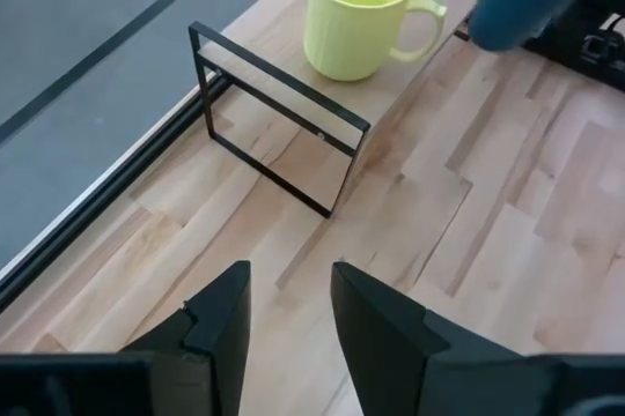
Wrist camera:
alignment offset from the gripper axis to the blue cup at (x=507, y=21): Right: 22.8 centimeters / up: 10.6 centimeters.
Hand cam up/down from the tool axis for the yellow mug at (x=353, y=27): Up.
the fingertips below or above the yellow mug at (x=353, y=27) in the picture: Below.
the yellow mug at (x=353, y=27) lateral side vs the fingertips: Right.
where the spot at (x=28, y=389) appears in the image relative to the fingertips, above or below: Below.
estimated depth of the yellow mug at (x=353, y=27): 30.5 centimeters.
